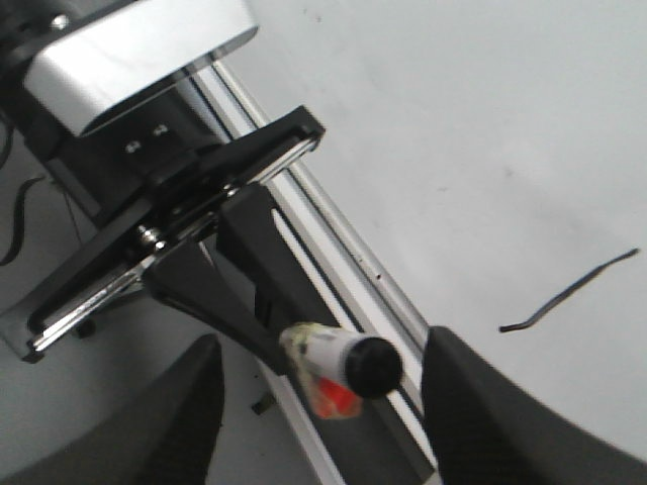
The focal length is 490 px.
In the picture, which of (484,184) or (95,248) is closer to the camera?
(95,248)

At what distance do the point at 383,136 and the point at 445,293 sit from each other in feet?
0.330

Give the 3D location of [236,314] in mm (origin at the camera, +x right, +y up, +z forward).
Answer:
(-36, -32, 193)

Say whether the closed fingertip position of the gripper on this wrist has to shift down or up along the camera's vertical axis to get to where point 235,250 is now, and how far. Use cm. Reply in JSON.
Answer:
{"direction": "up", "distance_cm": 2.4}

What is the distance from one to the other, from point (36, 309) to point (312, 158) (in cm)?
24.4

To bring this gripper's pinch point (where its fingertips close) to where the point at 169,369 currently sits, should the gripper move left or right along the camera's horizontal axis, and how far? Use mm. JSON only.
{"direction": "left", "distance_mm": 29}

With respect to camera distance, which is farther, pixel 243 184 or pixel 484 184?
pixel 484 184

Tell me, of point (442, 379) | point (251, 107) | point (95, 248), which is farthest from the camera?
point (251, 107)

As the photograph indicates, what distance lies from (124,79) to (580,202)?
171mm

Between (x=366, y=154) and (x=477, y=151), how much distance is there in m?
0.097

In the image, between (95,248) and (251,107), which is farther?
(251,107)

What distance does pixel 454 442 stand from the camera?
0.307ft

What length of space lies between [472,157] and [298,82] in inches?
6.97

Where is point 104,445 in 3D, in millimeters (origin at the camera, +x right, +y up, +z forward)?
(-31, -30, 70)

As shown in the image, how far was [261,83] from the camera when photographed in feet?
1.428

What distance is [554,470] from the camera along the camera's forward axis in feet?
0.203

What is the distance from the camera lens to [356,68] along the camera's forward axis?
0.304 metres

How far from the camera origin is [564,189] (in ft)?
0.667

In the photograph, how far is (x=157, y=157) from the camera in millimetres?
188

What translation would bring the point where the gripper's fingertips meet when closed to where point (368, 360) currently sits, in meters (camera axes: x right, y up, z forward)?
(0.010, -0.001, 0.009)

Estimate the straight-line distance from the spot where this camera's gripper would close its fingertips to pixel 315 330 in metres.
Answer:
0.049

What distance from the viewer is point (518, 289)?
0.794 feet

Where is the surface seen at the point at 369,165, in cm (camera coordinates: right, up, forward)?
(2.7, 4.3, 32.2)

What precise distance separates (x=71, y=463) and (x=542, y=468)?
6.0 cm

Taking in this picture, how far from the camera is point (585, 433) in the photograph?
72 millimetres

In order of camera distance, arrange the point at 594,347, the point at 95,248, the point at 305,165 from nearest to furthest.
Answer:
the point at 95,248, the point at 594,347, the point at 305,165

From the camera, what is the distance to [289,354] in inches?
7.15
